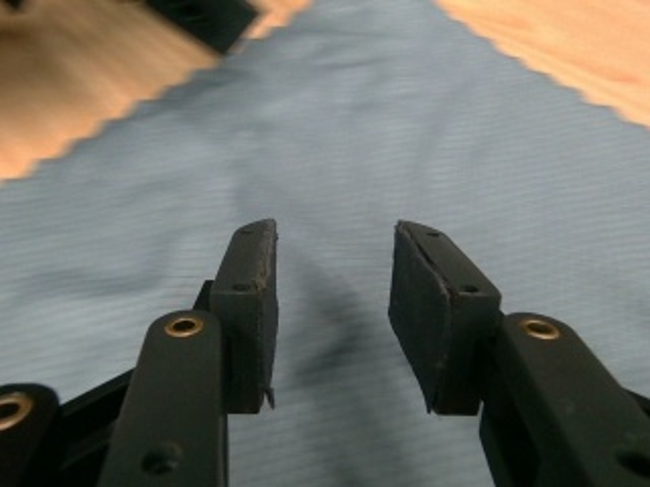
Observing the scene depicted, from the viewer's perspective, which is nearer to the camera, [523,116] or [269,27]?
[523,116]

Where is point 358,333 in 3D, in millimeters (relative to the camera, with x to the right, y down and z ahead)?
(9, 25, 124)

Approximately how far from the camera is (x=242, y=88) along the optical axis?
6.76 inches

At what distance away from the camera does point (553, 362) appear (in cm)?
6.3

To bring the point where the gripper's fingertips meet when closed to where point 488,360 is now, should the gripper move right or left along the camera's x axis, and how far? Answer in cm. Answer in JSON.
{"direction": "right", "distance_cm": 2.4}

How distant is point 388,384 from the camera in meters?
0.118

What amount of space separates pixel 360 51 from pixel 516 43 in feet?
0.218

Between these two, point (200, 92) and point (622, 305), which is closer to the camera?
point (622, 305)

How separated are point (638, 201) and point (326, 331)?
0.113 meters

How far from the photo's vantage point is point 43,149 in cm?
15.4

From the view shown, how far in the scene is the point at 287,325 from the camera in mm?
124

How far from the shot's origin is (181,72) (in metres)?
0.176

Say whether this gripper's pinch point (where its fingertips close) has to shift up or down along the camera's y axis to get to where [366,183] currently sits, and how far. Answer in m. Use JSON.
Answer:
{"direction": "up", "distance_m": 0.027}

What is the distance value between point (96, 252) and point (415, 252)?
10.0 cm

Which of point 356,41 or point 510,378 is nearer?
point 510,378

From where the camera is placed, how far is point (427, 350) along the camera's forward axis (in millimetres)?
81

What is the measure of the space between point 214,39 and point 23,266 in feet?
0.313

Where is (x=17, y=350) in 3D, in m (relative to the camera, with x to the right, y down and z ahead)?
(-0.086, 0.030, 0.118)

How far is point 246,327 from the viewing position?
71mm

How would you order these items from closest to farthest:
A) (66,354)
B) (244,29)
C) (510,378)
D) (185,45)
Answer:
(510,378), (66,354), (244,29), (185,45)

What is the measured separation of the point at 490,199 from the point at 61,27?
194 mm

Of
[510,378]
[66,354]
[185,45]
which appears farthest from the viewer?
[185,45]

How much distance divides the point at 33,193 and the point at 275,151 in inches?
3.30

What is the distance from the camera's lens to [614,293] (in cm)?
13.3

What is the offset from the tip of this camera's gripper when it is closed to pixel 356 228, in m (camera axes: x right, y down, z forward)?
(0.007, -0.011, 0.029)

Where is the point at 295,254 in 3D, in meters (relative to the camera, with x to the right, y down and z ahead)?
(-0.009, 0.003, 0.136)

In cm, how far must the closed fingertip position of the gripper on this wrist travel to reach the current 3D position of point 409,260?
2.7
